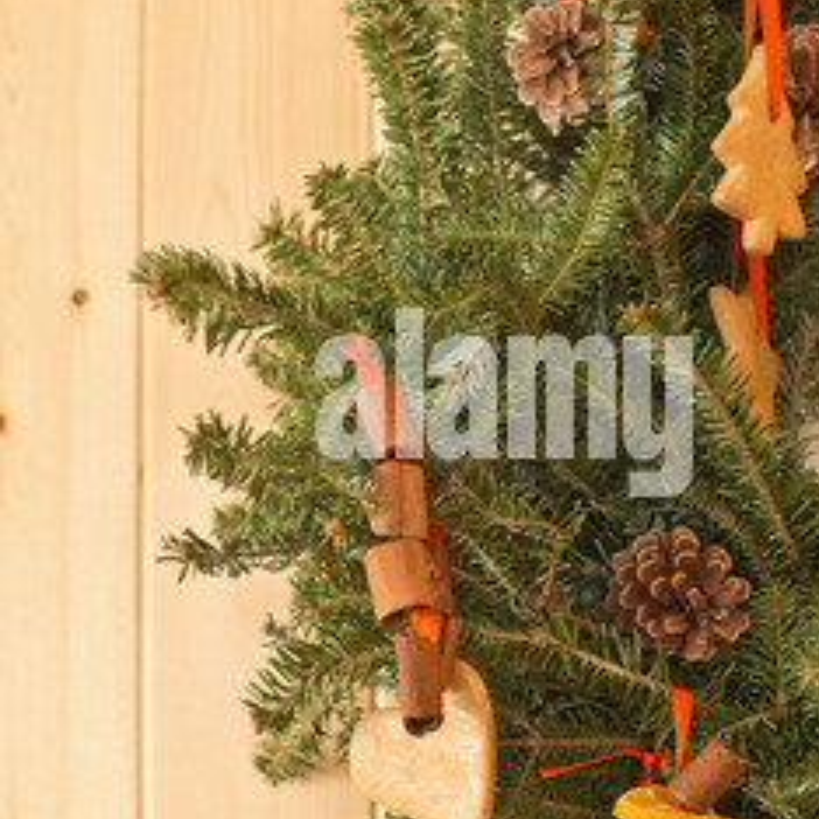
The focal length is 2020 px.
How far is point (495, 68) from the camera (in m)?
0.890
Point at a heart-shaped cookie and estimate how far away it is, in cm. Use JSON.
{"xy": [432, 761], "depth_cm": 82.3}
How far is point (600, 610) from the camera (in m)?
0.884
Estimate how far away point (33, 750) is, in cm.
102.8
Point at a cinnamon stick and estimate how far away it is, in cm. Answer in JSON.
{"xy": [694, 799], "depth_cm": 81.3}
